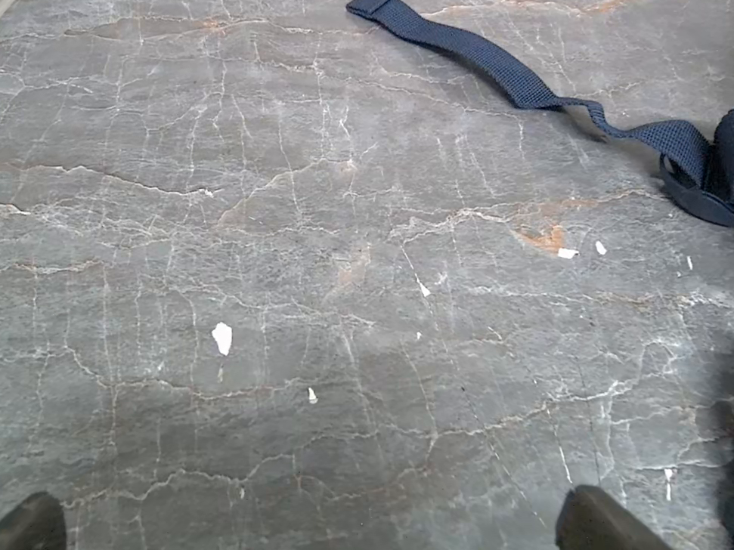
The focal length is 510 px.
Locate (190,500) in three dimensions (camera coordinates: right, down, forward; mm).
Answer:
(-50, 58, 140)

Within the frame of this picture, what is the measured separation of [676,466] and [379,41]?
203 millimetres

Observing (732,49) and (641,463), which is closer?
(641,463)

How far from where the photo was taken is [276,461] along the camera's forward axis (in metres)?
0.149

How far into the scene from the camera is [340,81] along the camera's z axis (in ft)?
0.766

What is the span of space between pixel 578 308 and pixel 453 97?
0.105 m

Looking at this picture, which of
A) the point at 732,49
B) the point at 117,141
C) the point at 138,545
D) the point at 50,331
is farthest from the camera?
the point at 732,49

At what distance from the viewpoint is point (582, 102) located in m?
0.233

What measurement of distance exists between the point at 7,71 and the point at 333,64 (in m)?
0.152

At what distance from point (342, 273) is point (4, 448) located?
0.378 ft

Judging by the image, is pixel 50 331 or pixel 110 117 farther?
pixel 110 117

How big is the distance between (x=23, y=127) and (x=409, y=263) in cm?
16.9

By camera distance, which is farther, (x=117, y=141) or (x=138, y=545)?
(x=117, y=141)

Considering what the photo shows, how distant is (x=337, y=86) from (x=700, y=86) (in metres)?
0.179

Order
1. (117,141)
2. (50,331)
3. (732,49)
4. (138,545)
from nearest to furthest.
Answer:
(138,545) → (50,331) → (117,141) → (732,49)

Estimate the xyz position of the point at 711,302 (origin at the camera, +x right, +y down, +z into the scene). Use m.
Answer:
(0.122, 0.008, 0.198)

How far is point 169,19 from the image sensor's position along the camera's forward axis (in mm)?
243

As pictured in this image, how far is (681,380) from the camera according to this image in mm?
181

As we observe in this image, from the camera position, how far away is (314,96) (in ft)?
0.741

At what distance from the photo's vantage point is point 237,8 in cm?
25.3

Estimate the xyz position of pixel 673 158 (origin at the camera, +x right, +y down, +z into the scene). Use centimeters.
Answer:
(11.7, -4.3, 21.0)

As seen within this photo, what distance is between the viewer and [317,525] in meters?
0.143

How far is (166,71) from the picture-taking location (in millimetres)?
223
